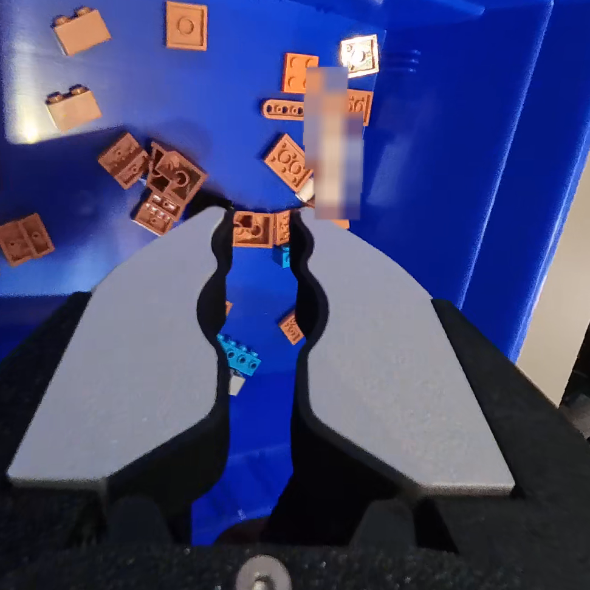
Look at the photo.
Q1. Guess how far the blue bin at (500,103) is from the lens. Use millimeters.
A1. 185 mm

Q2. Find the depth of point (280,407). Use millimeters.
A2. 250 mm

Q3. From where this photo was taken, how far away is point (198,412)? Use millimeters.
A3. 73 mm

